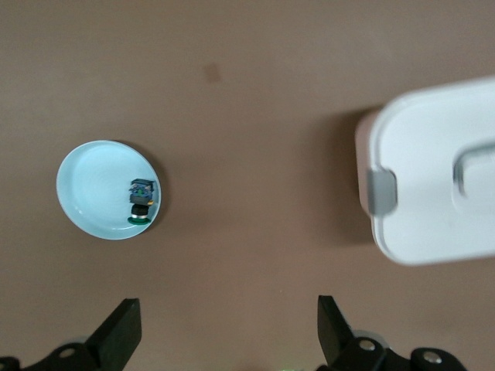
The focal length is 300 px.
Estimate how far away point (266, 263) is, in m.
0.593
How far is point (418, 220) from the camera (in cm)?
40.5
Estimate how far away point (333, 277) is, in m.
0.601
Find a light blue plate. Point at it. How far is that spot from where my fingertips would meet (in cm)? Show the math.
Where the fingertips would meet: pixel (231, 302), depth ≈ 16.4 cm
Light blue plate: pixel (97, 173), depth ≈ 54.1 cm
Ahead = object depth - fingertip depth = 54.1 - 16.4 = 37.7 cm
Right of the fingertips ≈ -26.7 cm
Down from the fingertips ≈ -9.0 cm
Total distance = √(ahead² + right² + down²) = √(37.7² + (-26.7)² + (-9.0)²) = 47.1 cm
